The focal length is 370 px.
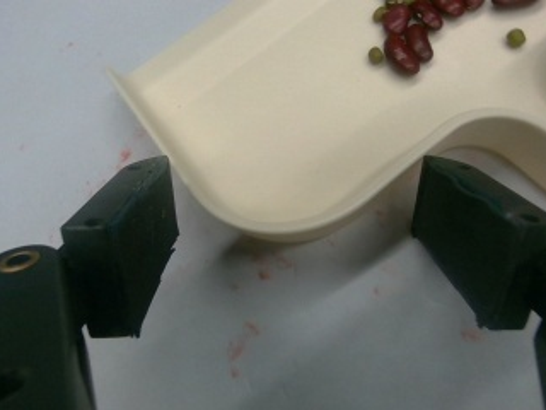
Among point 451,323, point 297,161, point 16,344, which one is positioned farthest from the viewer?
point 297,161

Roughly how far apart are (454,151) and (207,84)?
0.087 m

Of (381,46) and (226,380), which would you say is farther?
(381,46)

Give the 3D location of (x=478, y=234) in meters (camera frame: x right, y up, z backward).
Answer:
(0.039, -0.006, -0.070)

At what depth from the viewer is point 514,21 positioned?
0.384ft

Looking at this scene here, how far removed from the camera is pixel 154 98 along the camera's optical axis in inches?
5.49

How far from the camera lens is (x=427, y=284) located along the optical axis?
96 mm

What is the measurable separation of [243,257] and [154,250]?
3.2cm

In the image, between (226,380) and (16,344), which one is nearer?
(16,344)

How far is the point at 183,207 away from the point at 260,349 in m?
0.050

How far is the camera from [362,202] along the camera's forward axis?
0.102m

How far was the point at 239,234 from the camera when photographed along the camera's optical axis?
0.113m

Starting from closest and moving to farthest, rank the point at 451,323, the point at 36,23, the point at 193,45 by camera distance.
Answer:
the point at 451,323 → the point at 193,45 → the point at 36,23

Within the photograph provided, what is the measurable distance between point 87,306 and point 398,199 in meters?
0.083

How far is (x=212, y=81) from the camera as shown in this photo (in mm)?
136

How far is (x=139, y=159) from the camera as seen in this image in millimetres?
131

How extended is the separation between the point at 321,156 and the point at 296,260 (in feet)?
0.110

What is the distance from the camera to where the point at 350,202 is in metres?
0.102

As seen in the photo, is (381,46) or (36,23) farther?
(36,23)

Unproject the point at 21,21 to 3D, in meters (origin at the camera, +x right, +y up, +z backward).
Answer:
(-0.120, 0.087, -0.175)

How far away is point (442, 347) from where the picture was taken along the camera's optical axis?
0.090m

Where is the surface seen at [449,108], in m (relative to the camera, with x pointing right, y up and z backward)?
(0.054, 0.029, -0.112)

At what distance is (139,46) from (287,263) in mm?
111
